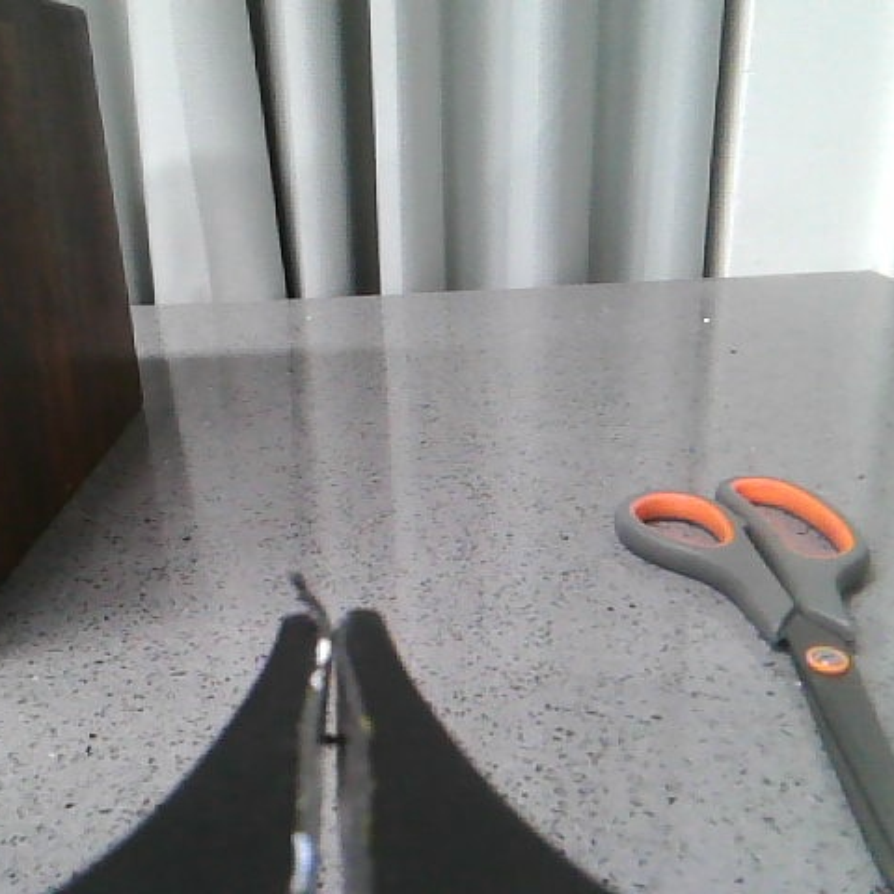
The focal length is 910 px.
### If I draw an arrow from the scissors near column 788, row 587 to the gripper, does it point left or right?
left

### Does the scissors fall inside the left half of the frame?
no

